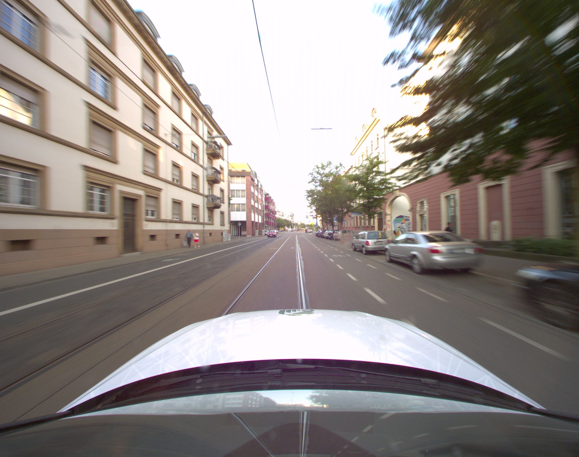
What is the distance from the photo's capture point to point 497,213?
1170 cm

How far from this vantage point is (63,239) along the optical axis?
973cm

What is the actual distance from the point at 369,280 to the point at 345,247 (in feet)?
40.1

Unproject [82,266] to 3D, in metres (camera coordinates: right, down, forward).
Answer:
(-9.56, 1.75, 9.82)

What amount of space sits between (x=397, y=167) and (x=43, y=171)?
47.3 feet

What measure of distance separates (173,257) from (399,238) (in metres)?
12.6

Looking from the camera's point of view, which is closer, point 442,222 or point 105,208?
point 105,208

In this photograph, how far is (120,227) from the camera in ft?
42.1

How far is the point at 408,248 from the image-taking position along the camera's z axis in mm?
7910

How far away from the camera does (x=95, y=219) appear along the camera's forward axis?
11.2m

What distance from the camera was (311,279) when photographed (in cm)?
657

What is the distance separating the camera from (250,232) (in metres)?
52.5

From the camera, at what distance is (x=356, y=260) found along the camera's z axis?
10.6 meters

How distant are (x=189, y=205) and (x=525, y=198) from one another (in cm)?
2388

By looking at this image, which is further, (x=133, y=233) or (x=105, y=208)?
(x=133, y=233)

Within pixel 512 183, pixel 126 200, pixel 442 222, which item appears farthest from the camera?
pixel 442 222

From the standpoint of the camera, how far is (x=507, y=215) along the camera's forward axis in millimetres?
10987

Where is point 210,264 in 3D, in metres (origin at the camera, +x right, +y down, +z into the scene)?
(-3.88, 1.71, 10.09)

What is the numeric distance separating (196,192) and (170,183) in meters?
4.57

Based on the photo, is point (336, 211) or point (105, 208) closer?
point (105, 208)

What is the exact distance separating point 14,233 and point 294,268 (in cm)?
1048

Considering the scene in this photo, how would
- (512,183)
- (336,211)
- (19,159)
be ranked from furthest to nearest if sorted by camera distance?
(336,211) > (512,183) > (19,159)

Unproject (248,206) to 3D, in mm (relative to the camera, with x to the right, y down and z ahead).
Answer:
(-10893, -5001, 52544)
